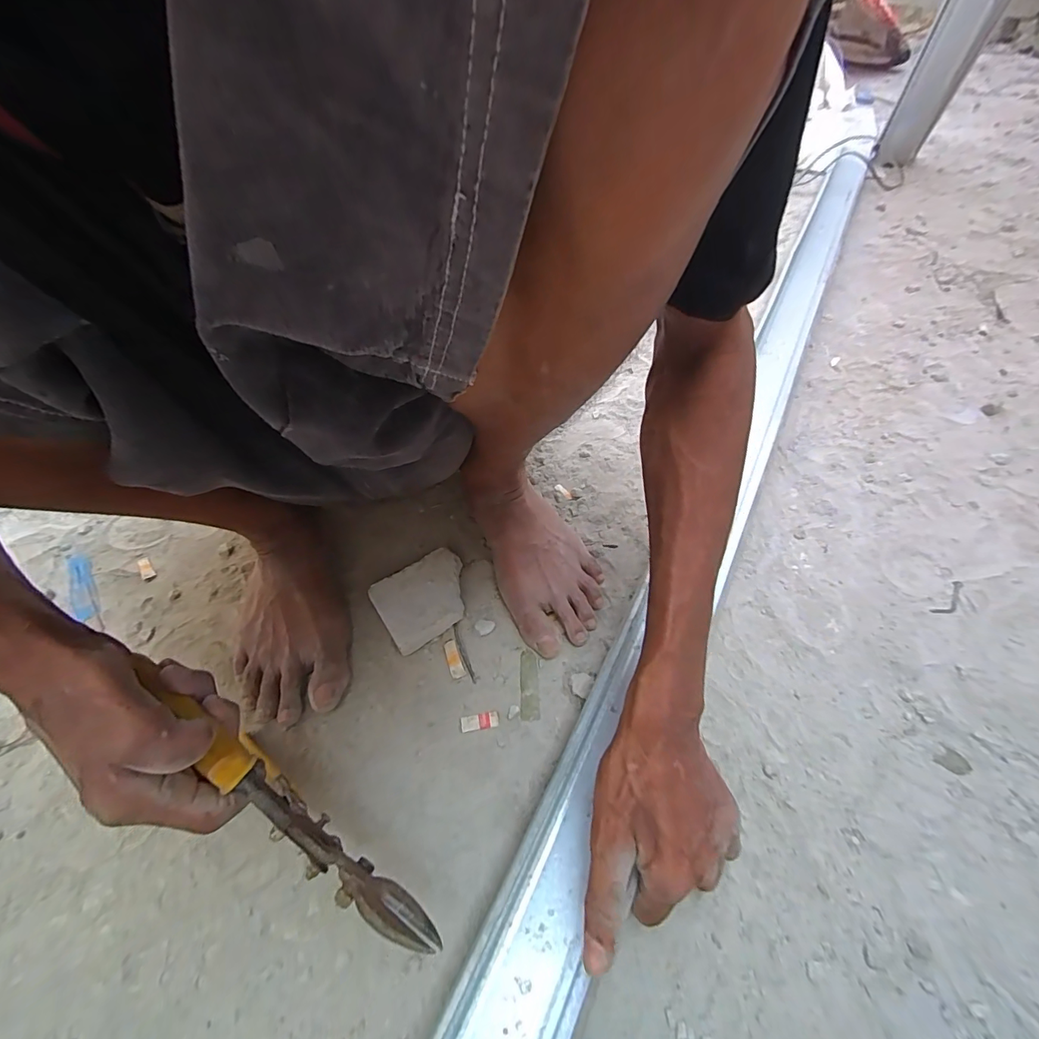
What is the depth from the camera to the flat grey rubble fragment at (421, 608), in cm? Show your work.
Opposite edges: (376, 613), (462, 564)
Actual size parallel to the image plane ≈ 9.3 cm
Size in the image = √((462 - 376)² + (613 - 564)²) = 99 px
Focal length ≈ 450 px
Depth = focal length · actual size / size in the image = 450 · 9.3 / 99 = 42.3 cm
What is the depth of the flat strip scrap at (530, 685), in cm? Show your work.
Opposite edges: (529, 649), (529, 721)
Actual size parallel to the image plane ≈ 6.3 cm
Size in the image = 721 - 649 = 72 px
Depth = focal length · actual size / size in the image = 450 · 6.3 / 72 = 39.4 cm
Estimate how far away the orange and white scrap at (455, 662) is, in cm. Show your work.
Opposite edges: (446, 641), (460, 679)
Actual size parallel to the image plane ≈ 3.7 cm
Size in the image = √((460 - 446)² + (679 - 641)²) = 40 px
Depth = focal length · actual size / size in the image = 450 · 3.7 / 40 = 41.6 cm
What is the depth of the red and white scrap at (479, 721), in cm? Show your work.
Opposite edges: (460, 725), (499, 718)
Actual size parallel to the image plane ≈ 3.3 cm
Size in the image = √((499 - 460)² + (725 - 718)²) = 40 px
Depth = focal length · actual size / size in the image = 450 · 3.3 / 40 = 37.1 cm
